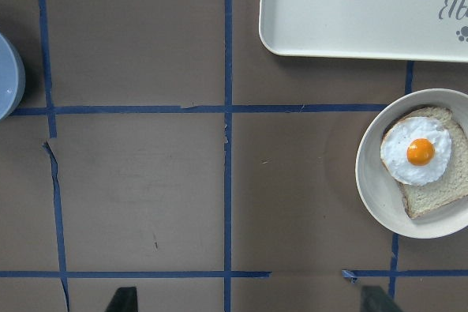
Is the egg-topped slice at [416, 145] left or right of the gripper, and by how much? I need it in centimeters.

right 24.3 centimeters

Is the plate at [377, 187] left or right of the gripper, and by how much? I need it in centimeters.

right 20.8 centimeters

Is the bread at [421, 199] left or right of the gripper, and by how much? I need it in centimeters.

right 26.4 centimeters

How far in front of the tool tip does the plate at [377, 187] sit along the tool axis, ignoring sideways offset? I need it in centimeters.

34.2 centimeters

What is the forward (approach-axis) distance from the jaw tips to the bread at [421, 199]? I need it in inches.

13.1 inches

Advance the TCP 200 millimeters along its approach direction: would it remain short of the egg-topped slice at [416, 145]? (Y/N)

Y

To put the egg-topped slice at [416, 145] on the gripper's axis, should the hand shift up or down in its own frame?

up

